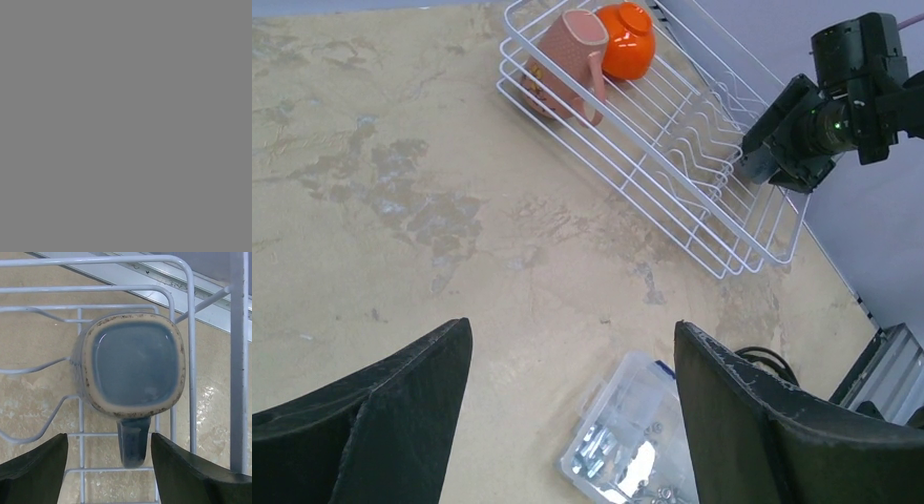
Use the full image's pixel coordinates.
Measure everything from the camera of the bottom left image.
* **the small grey mug @ x=131, y=365 L/R:** Right
* **the small grey mug @ x=131, y=365 depth:** 101 mm
